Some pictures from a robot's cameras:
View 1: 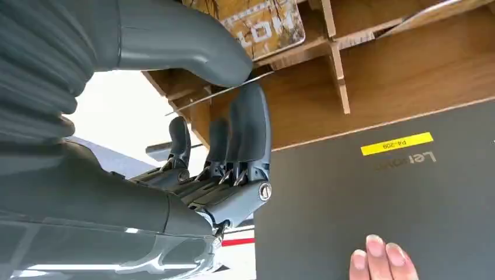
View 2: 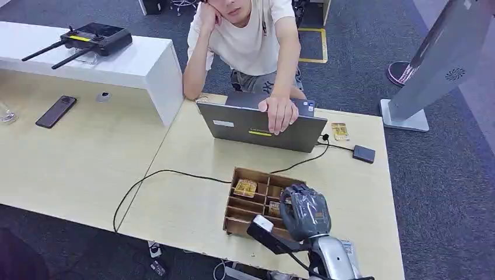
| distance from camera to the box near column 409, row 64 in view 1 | 162 millimetres |
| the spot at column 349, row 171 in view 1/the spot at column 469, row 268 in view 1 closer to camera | the spot at column 469, row 268 in view 1 |
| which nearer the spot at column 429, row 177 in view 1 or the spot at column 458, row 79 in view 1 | the spot at column 458, row 79 in view 1 |
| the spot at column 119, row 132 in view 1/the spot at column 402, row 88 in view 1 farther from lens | the spot at column 119, row 132 in view 1 |
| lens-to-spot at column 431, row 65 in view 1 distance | 156 millimetres |
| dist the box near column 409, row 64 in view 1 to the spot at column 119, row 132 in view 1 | 406 millimetres |
